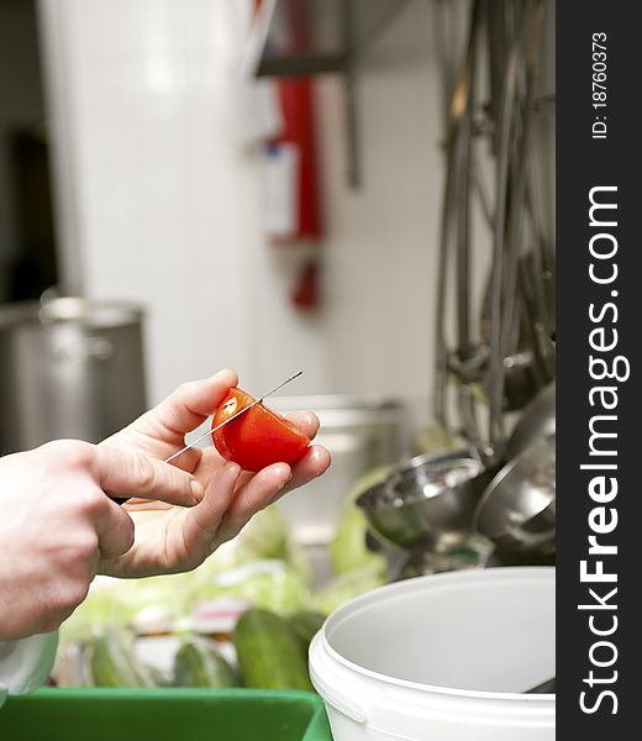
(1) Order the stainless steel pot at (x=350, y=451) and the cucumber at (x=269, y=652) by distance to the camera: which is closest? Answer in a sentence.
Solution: In the depth comparison of the stainless steel pot at (x=350, y=451) and the cucumber at (x=269, y=652), the closer one is the cucumber.
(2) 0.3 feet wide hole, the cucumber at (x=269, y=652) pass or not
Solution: Yes
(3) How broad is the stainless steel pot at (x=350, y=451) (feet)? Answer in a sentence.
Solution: From the image, the width of the stainless steel pot at (x=350, y=451) is estimated at 0.9 feet.
